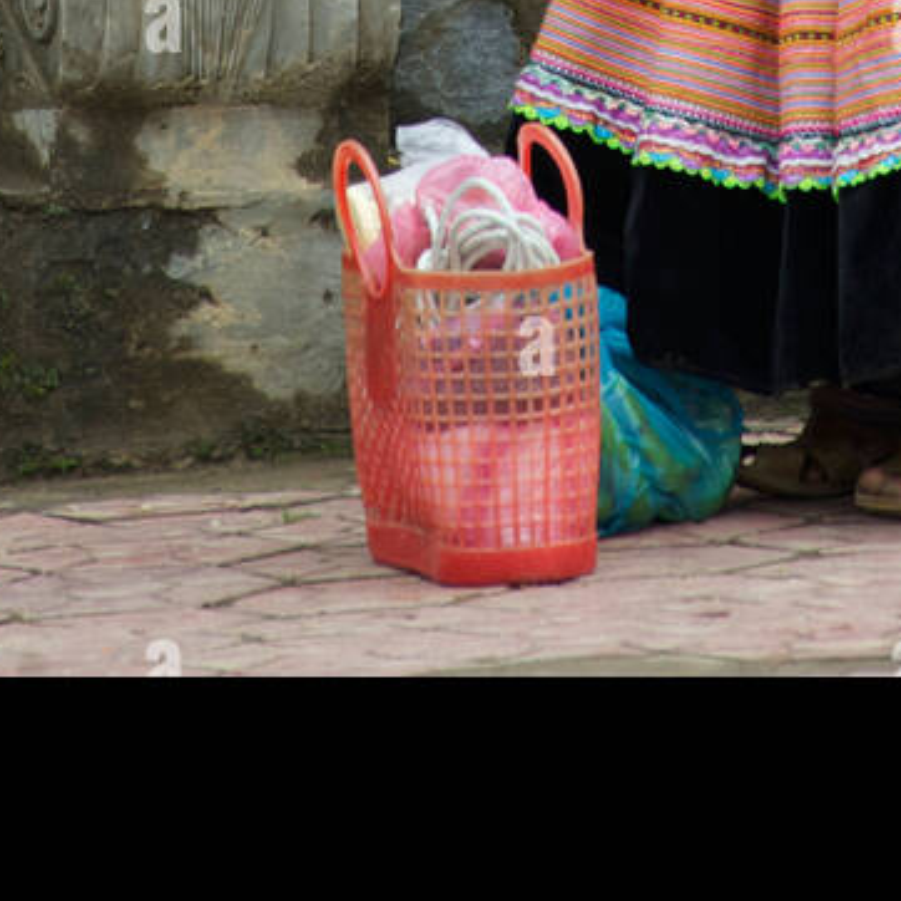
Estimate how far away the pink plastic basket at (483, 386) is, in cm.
703.5
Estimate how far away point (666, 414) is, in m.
7.547
